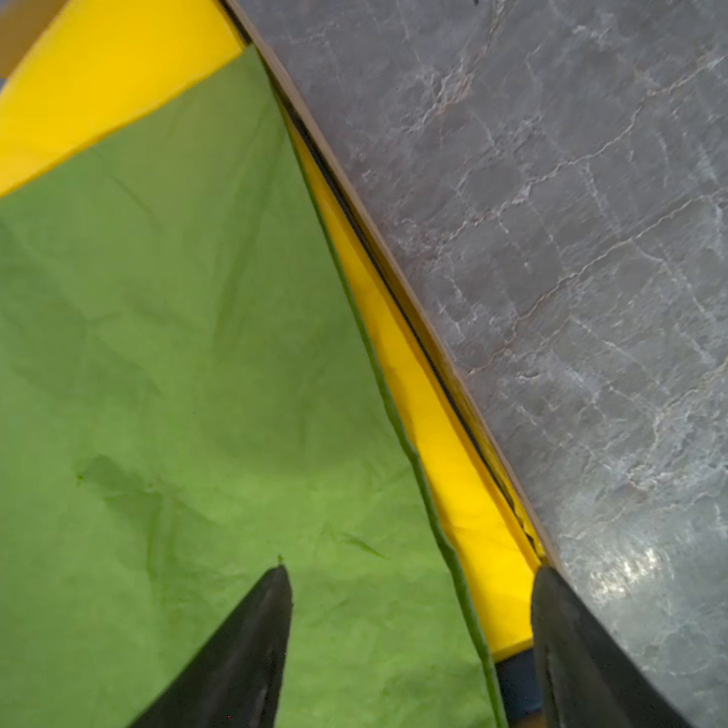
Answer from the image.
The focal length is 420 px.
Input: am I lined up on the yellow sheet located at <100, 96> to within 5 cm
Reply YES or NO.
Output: NO
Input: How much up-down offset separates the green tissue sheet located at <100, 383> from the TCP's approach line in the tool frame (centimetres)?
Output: Up by 2.6 cm
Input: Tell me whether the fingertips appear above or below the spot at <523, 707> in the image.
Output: Above
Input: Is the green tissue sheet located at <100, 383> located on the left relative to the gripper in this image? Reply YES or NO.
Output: YES
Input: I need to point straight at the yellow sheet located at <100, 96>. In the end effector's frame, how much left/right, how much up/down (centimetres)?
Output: Left by 7.8 cm / up by 9.5 cm
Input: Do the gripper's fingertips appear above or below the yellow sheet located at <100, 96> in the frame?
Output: Below
